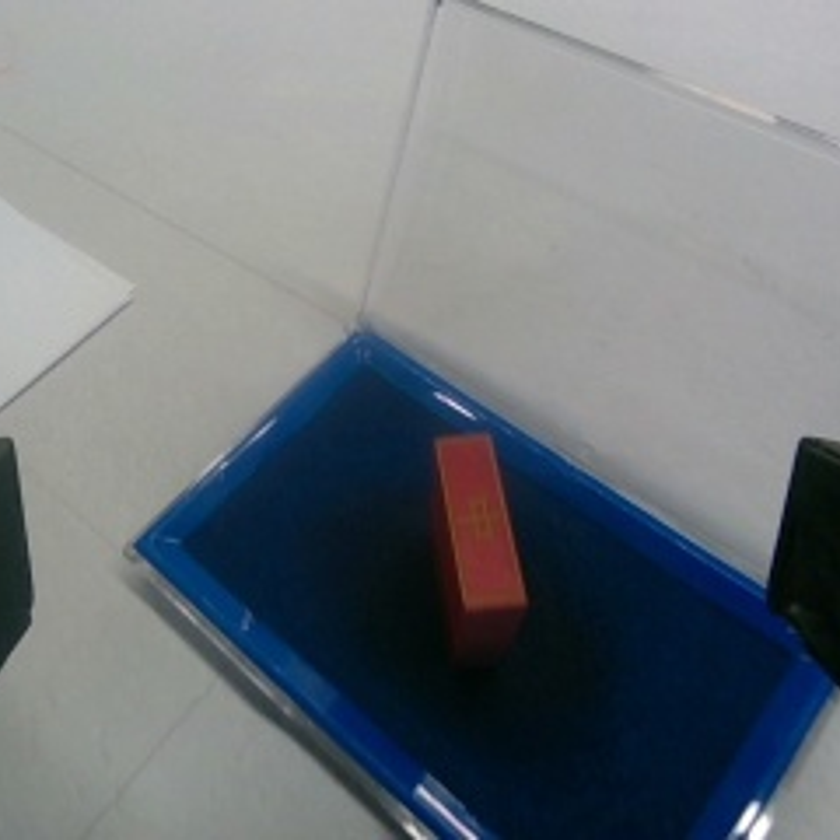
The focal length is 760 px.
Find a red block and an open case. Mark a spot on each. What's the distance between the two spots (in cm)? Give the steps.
Red block: pixel (481, 547), depth ≈ 12.9 cm
Open case: pixel (323, 467), depth ≈ 18.5 cm
Offset in the image plane ≈ 2.9 cm
Depth offset = 18.5 - 12.9 = 5.6 cm
Total distance = sqrt(offset in the image plane^2 + depth offset^2) = sqrt(2.9^2 + 5.6^2) = 6.3 cm
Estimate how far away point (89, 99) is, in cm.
29.9
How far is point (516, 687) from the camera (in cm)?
15.5
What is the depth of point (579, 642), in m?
0.158
